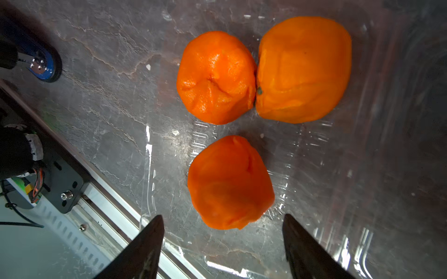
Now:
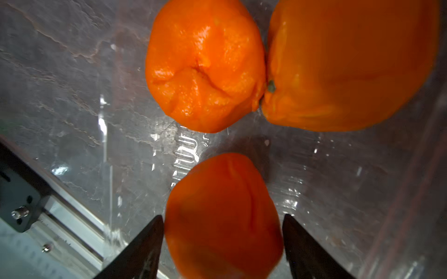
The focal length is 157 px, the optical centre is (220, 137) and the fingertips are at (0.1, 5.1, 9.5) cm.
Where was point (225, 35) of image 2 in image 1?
[228, 59]
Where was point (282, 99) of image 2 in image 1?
[265, 98]
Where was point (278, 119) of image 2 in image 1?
[265, 112]
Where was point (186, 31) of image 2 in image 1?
[204, 57]
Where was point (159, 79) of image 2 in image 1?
[186, 87]
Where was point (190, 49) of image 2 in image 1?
[206, 68]
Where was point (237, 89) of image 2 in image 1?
[236, 91]
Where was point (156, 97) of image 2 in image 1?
[183, 99]
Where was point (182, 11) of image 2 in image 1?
[202, 45]
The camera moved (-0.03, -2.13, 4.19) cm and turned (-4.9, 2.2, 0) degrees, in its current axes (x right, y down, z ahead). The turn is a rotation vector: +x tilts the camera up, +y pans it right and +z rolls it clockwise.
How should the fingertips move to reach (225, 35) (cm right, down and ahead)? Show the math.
Same point in image 1: (228, 59)
Lens distortion: small
With the camera's turn undone = (228, 59) rotated by (4.9, -2.2, 0) degrees = (222, 42)
Parallax in y = 42 − 35 = 7 px, too small to triangulate
Depth ≈ 7.8 cm
Right of the camera ≈ 0.2 cm
Down from the camera ≈ -4.7 cm
From the fingertips = (right, down, depth) − fingertips = (0.2, -4.7, 7.8) − (0.1, 5.1, 9.5) = (0.1, -9.8, -1.7) cm
Between the fingers? no
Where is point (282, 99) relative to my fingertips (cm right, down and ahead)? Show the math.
Same point in image 1: (265, 98)
Lens distortion: small
With the camera's turn undone = (265, 98) rotated by (4.9, -2.2, 0) degrees = (260, 84)
Parallax in x = 260 − 282 = -22 px
Pixels from centre = 260 − 220 = 40 px
Depth = (focal length × move right − pixels from centre × move ahead) ÷ parallax = (157 × (-0.03) − 40 × 4.19) ÷ (-22) = (-4.71 − 167.6) ÷ (-22) = -172.31 ÷ (-22) = 7.8 cm
Right of the camera ≈ 3.1 cm
Down from the camera ≈ -1.7 cm
From the fingertips = (right, down, depth) − fingertips = (3.1, -1.7, 7.8) − (0.1, 5.1, 9.5) = (3.0, -6.8, -1.7) cm
Between the fingers? no
